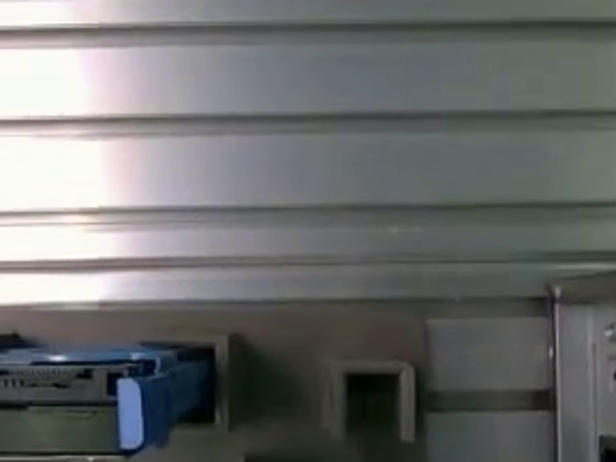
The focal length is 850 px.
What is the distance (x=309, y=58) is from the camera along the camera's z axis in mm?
370

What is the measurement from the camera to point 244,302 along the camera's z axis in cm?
35.9

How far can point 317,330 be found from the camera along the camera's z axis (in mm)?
353

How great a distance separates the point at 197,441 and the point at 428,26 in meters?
0.202

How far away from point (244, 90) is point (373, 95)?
0.055 meters

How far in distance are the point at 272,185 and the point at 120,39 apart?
9.1cm

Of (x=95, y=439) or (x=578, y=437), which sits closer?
(x=95, y=439)

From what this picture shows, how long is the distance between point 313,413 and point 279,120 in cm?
12.5

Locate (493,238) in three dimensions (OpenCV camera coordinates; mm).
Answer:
(79, 4, 362)

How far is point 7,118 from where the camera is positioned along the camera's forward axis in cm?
36.7

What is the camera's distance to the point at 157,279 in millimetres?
360

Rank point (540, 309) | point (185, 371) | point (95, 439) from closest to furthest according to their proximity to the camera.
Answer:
point (95, 439), point (185, 371), point (540, 309)

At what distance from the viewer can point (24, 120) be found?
367mm

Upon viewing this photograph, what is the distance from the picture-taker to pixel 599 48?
0.371 m

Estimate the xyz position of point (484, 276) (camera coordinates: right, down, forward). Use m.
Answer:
(0.075, 0.020, 0.361)

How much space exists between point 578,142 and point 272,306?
149mm

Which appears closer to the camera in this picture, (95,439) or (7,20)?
(95,439)

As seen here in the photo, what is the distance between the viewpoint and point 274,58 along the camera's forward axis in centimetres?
37.0

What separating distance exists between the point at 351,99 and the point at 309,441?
14.6 cm

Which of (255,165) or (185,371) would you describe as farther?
(255,165)

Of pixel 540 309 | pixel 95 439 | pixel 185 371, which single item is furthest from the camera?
pixel 540 309

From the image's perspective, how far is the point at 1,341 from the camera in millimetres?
339

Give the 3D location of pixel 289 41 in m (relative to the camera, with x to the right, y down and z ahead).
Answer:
(-0.008, -0.081, 0.370)
